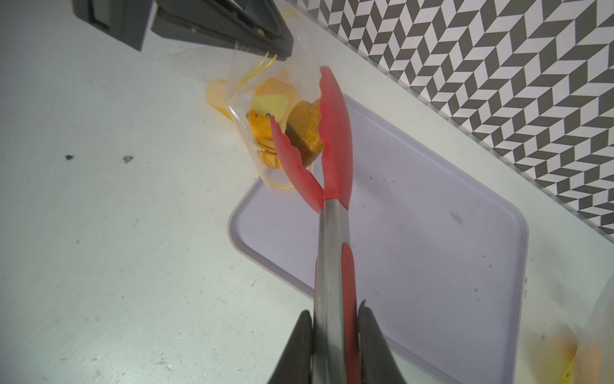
Is the gap between the camera and the surface at (263, 316) smaller than 550 millimetres?
Yes

What distance separates the surface at (421, 168) from the camera, in mm? Leave out the unit.
375

Next: depth of the surface at (554, 145) minus depth of the surface at (263, 261). (Unit: mm) Leave out the unit.
117

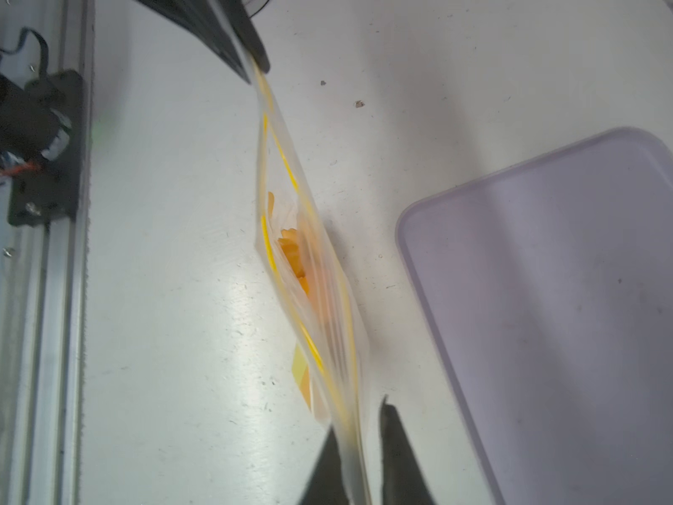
Is the gap between the camera and the surface at (125, 120) smaller than 790 millimetres?
Yes

What distance separates the surface at (128, 150) from the camera, in mm? Leave out the unit.
352

Next: depth of the surface at (121, 179) minus depth of the surface at (362, 302). (Unit: mm) Leave out the unit.
70

